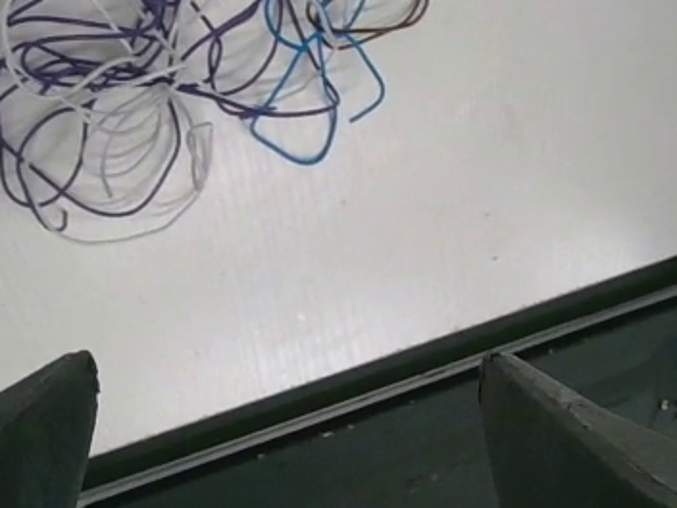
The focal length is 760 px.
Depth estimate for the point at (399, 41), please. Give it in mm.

349mm

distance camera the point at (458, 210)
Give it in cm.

40.2cm

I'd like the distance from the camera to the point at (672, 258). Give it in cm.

48.1cm

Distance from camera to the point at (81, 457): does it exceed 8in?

Nope

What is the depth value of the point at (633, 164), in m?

0.433m

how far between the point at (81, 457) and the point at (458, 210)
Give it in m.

0.294m

